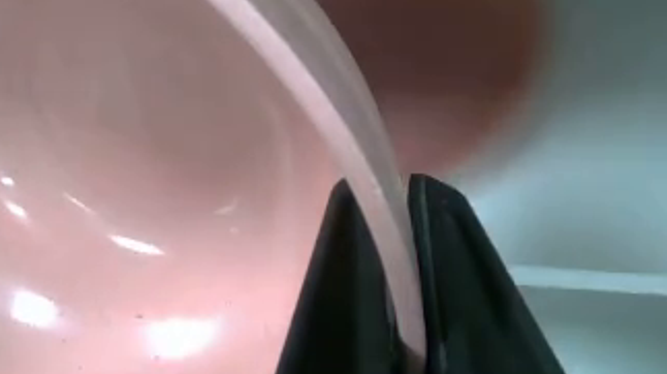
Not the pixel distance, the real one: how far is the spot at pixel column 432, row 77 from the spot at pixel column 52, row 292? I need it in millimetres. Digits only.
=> 213
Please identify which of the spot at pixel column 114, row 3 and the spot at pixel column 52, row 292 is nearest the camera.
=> spot at pixel column 114, row 3
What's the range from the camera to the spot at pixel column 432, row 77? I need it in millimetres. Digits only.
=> 328
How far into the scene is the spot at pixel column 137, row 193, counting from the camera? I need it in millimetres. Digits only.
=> 157
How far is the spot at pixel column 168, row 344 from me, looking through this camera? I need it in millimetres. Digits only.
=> 162
